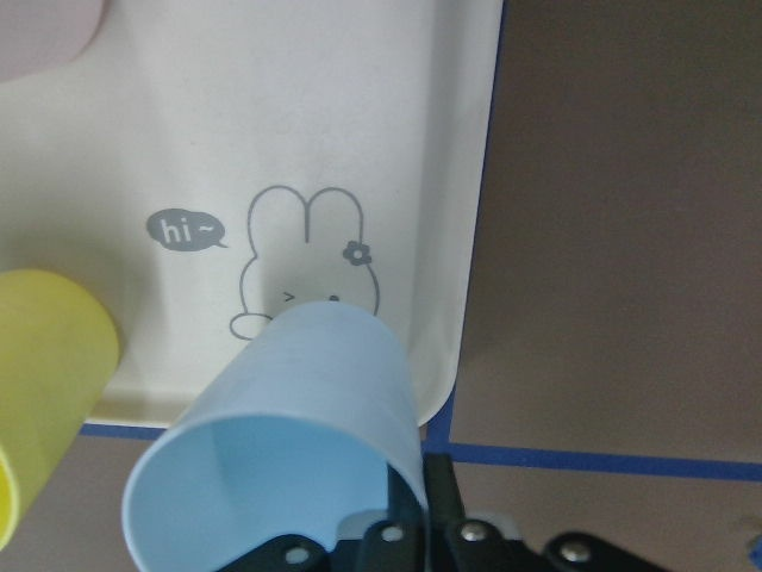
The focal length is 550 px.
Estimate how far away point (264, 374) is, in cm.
13.5
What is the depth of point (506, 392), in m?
0.229
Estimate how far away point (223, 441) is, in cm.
17.0
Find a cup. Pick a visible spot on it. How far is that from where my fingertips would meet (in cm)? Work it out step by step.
Where the fingertips would meet: pixel (426, 486), depth ≈ 16.0 cm
Cup: pixel (287, 446), depth ≈ 18.7 cm
Forward = object depth - fingertip depth = 18.7 - 16.0 = 2.7 cm
Right of the fingertips ≈ -4.5 cm
Down from the fingertips ≈ -0.4 cm
Distance = sqrt(forward^2 + right^2 + down^2) = sqrt(2.7^2 + (-4.5)^2 + (-0.4)^2) = 5.3 cm
